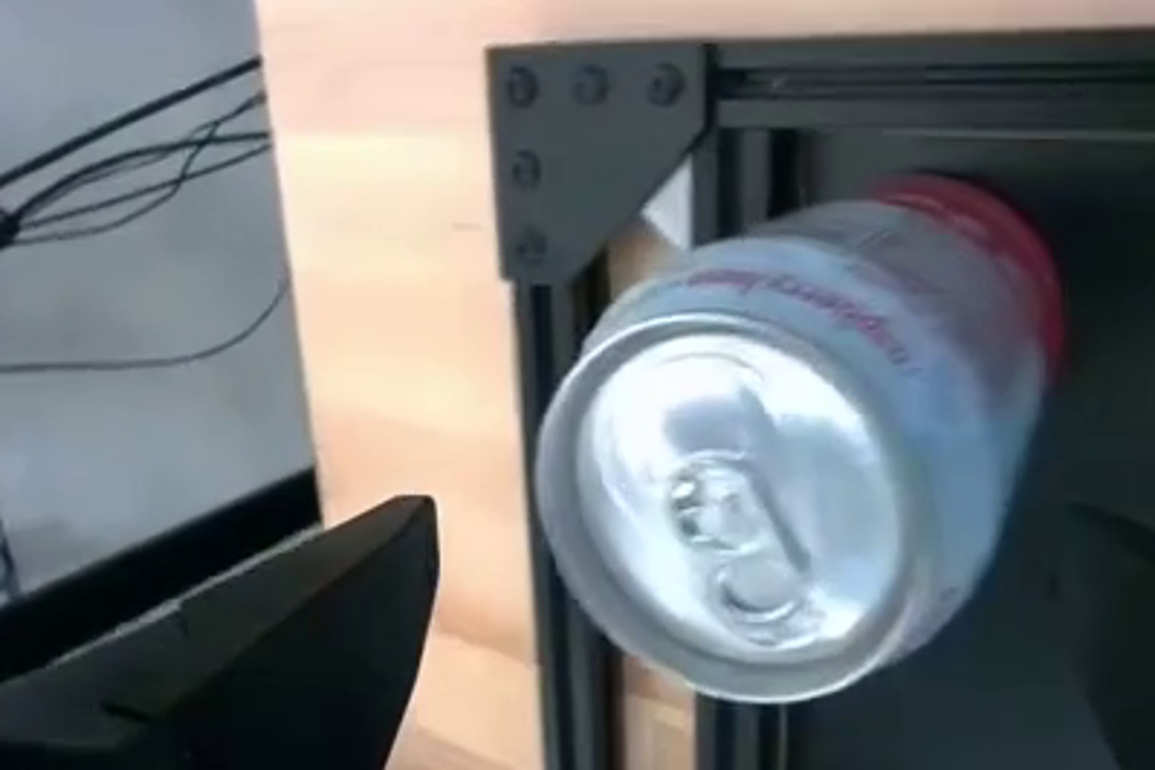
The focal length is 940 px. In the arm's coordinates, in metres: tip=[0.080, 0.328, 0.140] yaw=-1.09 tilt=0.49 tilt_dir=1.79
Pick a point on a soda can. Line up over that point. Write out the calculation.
Soda can: pixel (794, 412)
Spot straight below the gripper: (771, 527)
Error right in the picture ≈ 0.003 m
Error up in the picture ≈ 0.016 m
Picture right, in the arm's axes = (cos(yaw), sin(yaw)) = (cos(-1.09), sin(-1.09)) = (0.462, -0.887)
Picture up, in the arm's axes = (-sin(yaw), cos(yaw)) = (0.887, 0.462)
Move = error right × picture right + error up × picture up = 0.003 × (0.462, -0.887) + 0.016 × (0.887, 0.462) = (0.016, 0.005) m
Target = tip + move = (0.080, 0.328) + (0.016, 0.005) = (0.096, 0.333) m
Distance to move = √(0.016² + 0.005²) = 0.017 m
Lined up already (within 0.02 m)? 0.017 < 0.02, so yes
